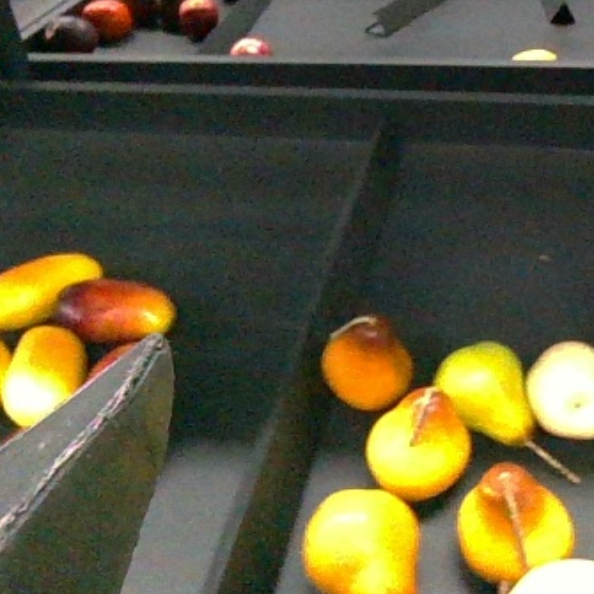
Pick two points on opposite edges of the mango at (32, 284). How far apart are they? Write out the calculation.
Actual span: about 6.3 cm
Edges: (22, 264), (49, 317)
Span in the image = sqrt((49 - 22)^2 + (317 - 264)^2) = 59 px
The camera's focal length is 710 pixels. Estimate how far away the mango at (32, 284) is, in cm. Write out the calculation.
Depth = focal length * actual span / span in the image = 710 * 6.3 / 59 = 75.8 cm
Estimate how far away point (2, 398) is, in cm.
60.1
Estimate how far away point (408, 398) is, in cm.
57.3
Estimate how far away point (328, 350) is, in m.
0.623
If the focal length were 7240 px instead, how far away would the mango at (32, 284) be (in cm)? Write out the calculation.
Depth = focal length * actual span / span in the image = 7240 * 6.3 / 59 = 773.1 cm
